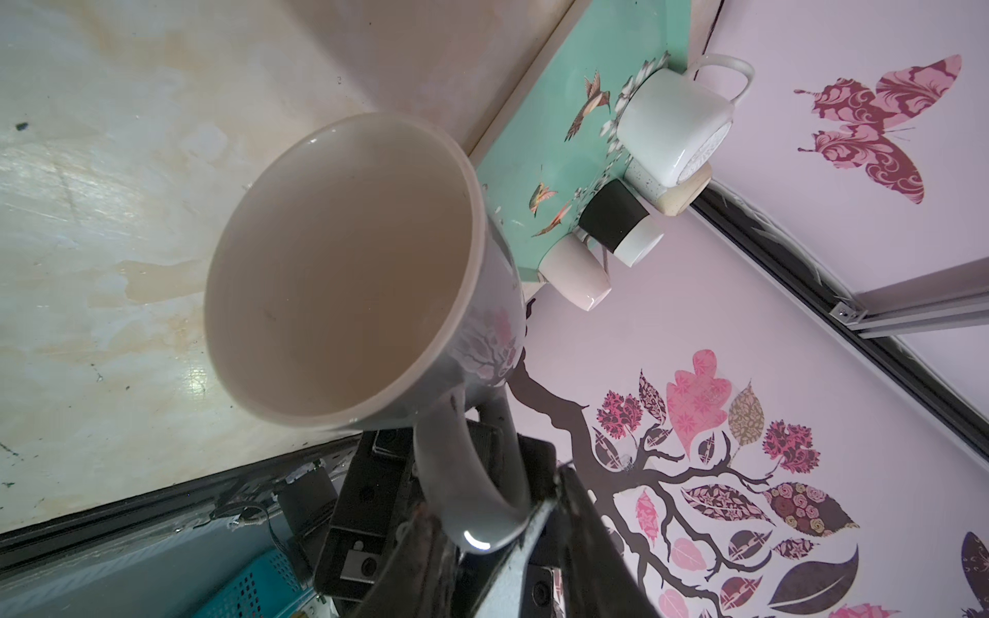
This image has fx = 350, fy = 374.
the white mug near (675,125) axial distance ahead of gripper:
318 mm
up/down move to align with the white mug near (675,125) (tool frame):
74 mm up
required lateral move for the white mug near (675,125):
right
